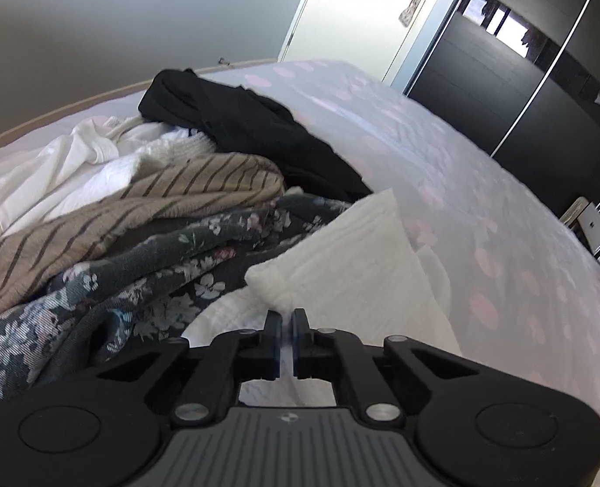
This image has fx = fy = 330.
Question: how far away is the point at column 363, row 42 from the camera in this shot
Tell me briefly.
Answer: Maybe 1.90 meters.

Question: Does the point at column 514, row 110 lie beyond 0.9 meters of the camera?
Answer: yes

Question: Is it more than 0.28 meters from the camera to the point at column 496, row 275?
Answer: yes

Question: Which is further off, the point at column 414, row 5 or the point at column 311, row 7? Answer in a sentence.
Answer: That's the point at column 311, row 7.

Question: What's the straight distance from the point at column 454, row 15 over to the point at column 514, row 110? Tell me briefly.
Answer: 0.73 meters

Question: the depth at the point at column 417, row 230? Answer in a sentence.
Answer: The depth is 0.55 meters.

